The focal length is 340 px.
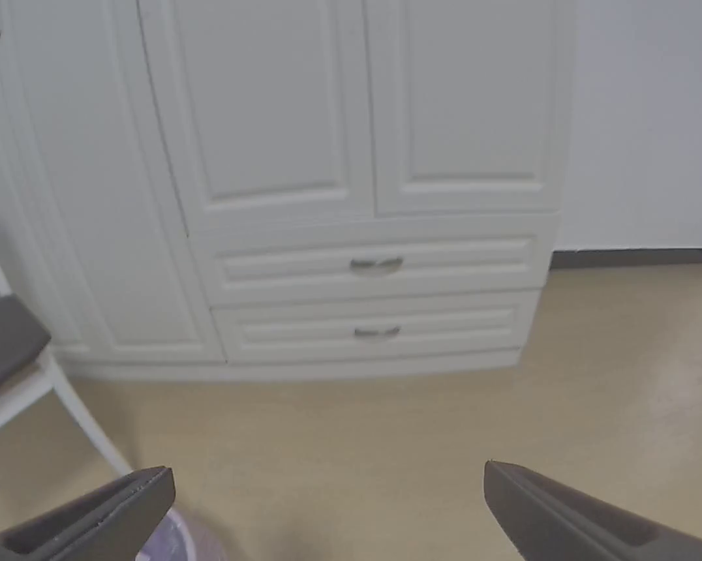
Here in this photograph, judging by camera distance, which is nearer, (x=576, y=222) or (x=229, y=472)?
(x=229, y=472)

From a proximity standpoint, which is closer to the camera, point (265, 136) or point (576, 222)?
point (265, 136)

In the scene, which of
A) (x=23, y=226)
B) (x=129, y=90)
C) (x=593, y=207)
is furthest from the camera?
(x=593, y=207)

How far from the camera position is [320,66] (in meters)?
0.53

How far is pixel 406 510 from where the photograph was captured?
1.863ft

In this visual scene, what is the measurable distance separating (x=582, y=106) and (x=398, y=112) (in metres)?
0.94

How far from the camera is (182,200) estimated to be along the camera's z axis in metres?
0.64

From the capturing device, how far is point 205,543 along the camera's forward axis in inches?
13.44

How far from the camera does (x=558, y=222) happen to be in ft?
2.20

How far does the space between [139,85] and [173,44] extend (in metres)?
0.10

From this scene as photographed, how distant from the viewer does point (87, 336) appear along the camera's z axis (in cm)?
81.1

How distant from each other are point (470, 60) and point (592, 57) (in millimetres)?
865

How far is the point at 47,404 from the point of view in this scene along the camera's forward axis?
0.80 metres

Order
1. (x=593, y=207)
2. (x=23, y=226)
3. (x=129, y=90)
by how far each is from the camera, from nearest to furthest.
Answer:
(x=129, y=90) → (x=23, y=226) → (x=593, y=207)

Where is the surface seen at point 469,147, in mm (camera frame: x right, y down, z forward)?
(225, -251, 607)

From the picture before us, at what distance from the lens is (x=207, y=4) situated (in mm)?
464

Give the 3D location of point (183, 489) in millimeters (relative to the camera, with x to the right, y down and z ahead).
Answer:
(-362, 455, 602)

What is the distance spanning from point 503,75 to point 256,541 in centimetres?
97.3

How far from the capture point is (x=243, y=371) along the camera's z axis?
0.88 metres

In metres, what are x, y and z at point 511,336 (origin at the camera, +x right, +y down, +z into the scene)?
(0.414, 0.140, 0.823)

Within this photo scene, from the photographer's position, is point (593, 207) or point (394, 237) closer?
point (394, 237)

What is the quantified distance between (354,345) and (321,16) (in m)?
0.70

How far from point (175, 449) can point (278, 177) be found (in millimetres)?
676
